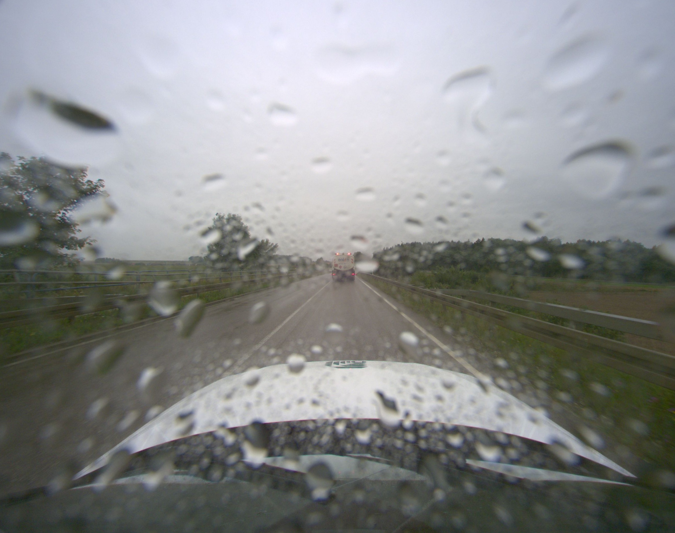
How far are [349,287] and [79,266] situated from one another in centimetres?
1969

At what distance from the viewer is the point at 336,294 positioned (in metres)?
26.4

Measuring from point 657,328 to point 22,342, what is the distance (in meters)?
69.8

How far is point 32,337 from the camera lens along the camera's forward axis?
486 cm

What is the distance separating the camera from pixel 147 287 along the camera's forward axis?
1274cm

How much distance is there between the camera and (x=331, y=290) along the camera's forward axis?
26.3 metres

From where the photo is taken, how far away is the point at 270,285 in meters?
20.0

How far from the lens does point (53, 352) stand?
4.96 metres

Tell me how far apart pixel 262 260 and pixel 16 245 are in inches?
1092

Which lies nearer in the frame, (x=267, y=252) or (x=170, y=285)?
(x=170, y=285)

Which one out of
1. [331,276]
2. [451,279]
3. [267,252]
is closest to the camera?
[451,279]

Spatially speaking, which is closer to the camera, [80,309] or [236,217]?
[80,309]

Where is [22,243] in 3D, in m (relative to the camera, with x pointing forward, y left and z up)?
(10.05, 12.75, 0.84)

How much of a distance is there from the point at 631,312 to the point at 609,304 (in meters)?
17.2

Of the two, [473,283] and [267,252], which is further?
[267,252]

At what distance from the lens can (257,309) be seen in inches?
366

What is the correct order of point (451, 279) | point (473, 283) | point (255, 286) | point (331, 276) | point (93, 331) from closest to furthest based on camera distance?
point (93, 331) → point (255, 286) → point (473, 283) → point (451, 279) → point (331, 276)

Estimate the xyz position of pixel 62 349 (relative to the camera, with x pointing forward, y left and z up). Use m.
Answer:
(5.09, 5.64, -1.69)

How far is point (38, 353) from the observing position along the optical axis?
478 centimetres

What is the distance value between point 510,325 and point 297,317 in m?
5.31

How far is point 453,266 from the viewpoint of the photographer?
22.1 m

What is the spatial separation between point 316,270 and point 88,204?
17675 millimetres

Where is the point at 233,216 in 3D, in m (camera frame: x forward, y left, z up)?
(27.79, 11.90, 5.27)
